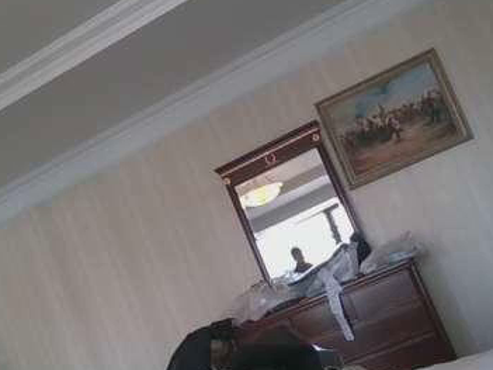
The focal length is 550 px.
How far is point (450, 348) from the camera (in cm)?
288.1
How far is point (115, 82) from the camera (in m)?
3.261
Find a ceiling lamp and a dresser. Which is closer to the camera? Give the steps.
Ceiling lamp: pixel (263, 194), depth ≈ 360.2 cm
Dresser: pixel (386, 305), depth ≈ 296.1 cm
Comparison: 296.1 < 360.2
Closer: dresser
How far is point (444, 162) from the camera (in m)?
3.340
